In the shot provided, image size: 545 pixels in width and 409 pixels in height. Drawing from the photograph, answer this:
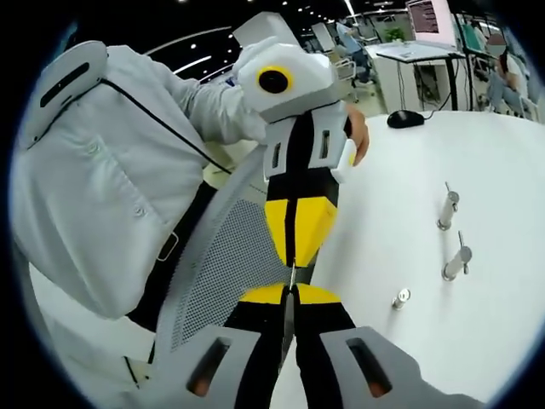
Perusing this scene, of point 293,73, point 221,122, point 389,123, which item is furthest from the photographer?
point 389,123

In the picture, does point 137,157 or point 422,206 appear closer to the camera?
point 137,157

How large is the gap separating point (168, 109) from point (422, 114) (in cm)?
60.6

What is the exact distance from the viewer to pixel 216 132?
0.965 feet

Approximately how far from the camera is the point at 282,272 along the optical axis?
297 mm

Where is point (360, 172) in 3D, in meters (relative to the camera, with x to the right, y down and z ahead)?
(0.161, -0.071, 0.346)

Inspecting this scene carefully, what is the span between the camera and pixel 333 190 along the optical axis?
4.66 inches

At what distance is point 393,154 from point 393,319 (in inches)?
12.63

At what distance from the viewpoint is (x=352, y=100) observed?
2.358 meters

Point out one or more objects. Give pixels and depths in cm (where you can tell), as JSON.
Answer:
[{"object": "bare pin", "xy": [400, 297], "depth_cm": 13.2}, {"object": "thin cotter pin", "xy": [292, 275]}]

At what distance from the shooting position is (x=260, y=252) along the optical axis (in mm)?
276

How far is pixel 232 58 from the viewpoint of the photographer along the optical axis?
3.409 meters

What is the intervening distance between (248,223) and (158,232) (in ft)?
0.460

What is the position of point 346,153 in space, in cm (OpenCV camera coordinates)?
(4.4, -3.7, 11.7)

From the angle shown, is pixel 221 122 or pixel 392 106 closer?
pixel 221 122

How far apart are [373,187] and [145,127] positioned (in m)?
0.380

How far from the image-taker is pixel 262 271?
272 mm

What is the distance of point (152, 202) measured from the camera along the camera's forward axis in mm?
161
